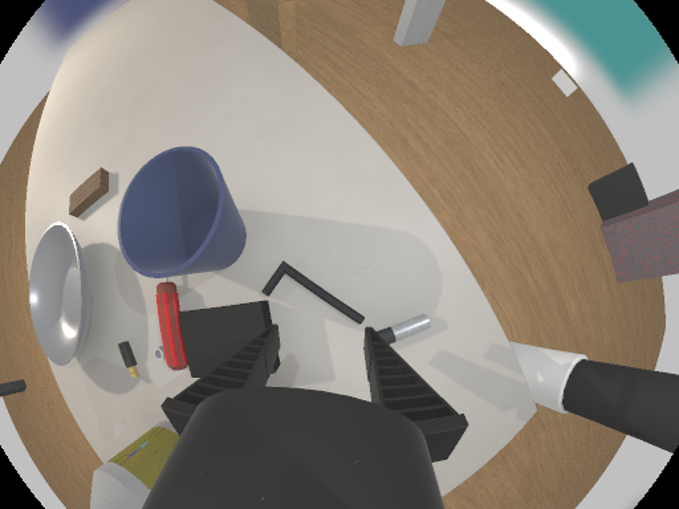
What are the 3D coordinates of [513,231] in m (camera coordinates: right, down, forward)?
(0.900, -0.120, 1.022)

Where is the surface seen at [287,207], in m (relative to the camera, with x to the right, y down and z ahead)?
(-0.047, -0.042, 0.212)

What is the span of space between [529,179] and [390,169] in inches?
56.91

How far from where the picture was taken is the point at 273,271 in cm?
20.2

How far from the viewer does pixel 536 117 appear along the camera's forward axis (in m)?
1.22

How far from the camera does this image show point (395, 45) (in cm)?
118.8

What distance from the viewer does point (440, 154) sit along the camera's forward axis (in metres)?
1.05

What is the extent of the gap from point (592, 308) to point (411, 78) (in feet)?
6.50

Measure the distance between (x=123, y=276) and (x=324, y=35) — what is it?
5.891 feet

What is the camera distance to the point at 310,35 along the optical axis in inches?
45.29

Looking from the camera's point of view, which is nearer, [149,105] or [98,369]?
[98,369]

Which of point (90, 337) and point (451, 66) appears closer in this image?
point (90, 337)

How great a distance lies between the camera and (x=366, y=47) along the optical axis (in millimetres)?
1159

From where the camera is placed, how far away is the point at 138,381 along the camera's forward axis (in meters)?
0.17

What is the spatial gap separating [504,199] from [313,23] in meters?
1.76

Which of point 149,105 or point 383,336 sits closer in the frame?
point 383,336

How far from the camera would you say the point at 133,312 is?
0.18 meters
